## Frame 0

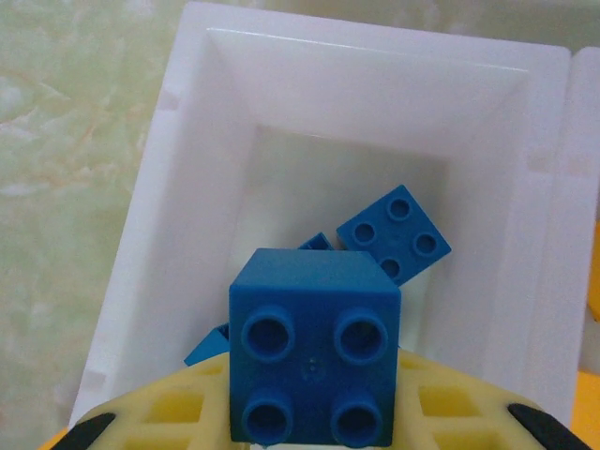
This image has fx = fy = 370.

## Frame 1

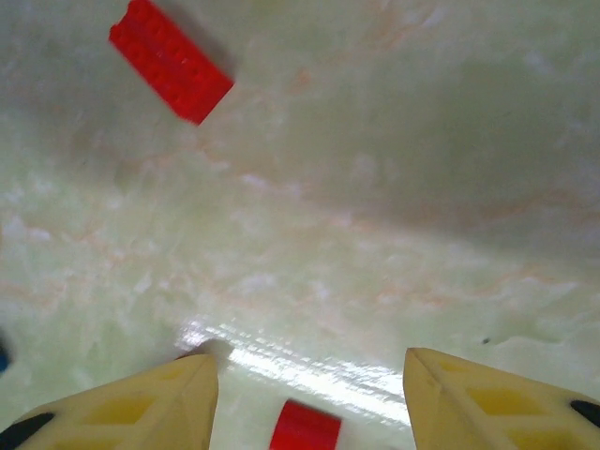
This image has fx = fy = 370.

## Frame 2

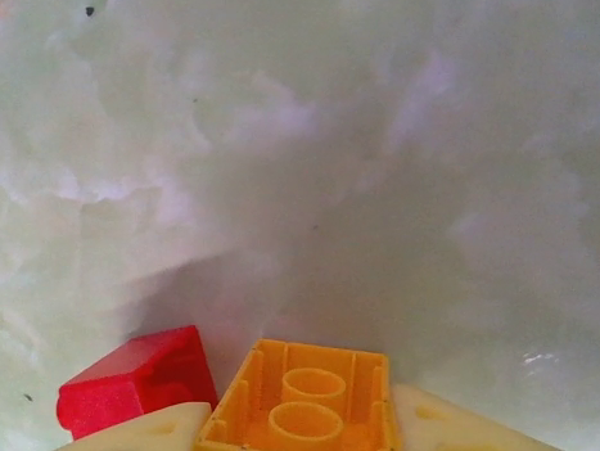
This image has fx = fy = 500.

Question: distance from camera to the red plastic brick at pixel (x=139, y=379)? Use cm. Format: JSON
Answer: {"estimate_cm": 10.0}

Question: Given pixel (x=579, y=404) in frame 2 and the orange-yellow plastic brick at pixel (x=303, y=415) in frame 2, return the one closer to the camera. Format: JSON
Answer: {"estimate": "orange-yellow plastic brick at pixel (x=303, y=415) in frame 2"}

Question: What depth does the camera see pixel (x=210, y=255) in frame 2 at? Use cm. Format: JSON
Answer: {"estimate_cm": 12.4}

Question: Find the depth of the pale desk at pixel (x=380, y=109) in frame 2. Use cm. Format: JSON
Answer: {"estimate_cm": 11.1}

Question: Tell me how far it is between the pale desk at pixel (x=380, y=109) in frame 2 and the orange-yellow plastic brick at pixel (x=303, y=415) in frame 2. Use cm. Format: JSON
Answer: {"estimate_cm": 6.6}

